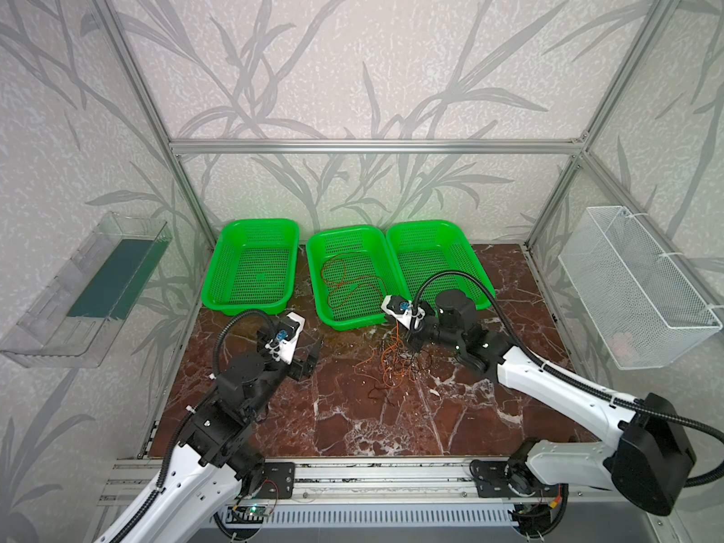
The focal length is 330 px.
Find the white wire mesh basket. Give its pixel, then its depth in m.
(640, 320), 0.781 m
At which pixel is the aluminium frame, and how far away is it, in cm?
(580, 146), 95.9 cm
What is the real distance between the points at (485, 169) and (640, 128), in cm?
37.6
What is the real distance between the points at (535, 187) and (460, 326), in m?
0.749
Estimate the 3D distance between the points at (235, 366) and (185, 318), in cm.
67.6
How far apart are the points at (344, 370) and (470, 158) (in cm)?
74.3
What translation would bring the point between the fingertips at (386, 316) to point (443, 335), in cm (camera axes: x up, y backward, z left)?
-2.0, 12.6, -10.2
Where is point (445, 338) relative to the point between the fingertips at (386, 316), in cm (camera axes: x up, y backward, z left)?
-2.5, 13.0, -10.6
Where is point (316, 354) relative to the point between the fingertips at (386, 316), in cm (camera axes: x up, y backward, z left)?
-5.3, 14.0, 14.6
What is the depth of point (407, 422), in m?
0.837
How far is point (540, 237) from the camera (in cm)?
123.1
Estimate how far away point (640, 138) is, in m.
0.808
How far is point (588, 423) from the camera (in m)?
0.470
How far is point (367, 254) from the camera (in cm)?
119.7
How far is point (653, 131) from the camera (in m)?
0.774
